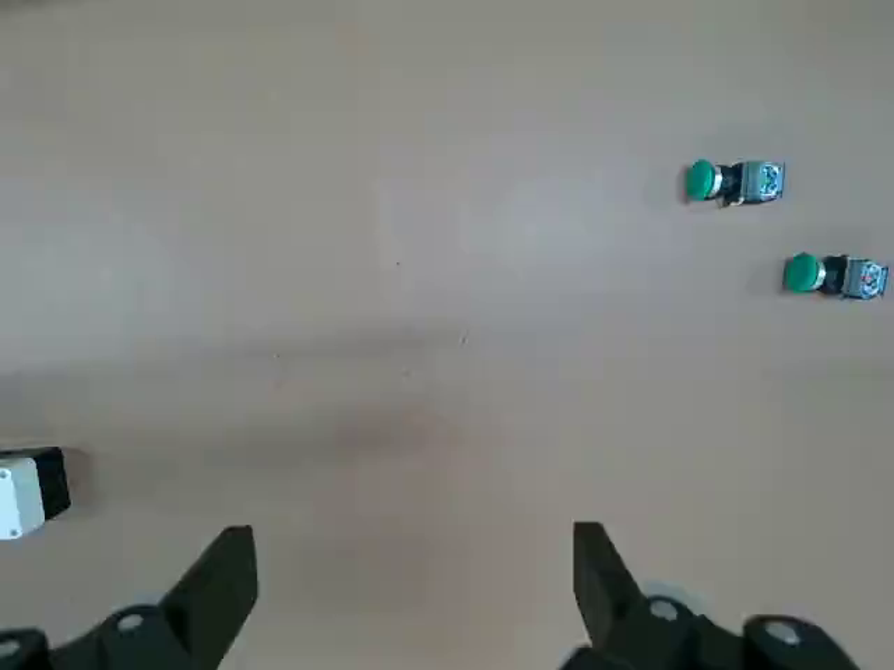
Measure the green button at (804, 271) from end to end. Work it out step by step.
True size ≈ 3.7 cm
Endpoints: (804, 253), (804, 291)
Apparent size = 291 - 253 = 38 px
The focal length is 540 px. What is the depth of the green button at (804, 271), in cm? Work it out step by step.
Distance from the camera = focal length · true size / apparent size = 540 · 3.7 / 38 = 52.6 cm
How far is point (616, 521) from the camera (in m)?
0.566
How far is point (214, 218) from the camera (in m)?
0.544
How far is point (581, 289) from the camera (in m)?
0.541
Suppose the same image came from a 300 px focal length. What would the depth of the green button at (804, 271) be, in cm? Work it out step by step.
Distance from the camera = focal length · true size / apparent size = 300 · 3.7 / 38 = 29.2 cm
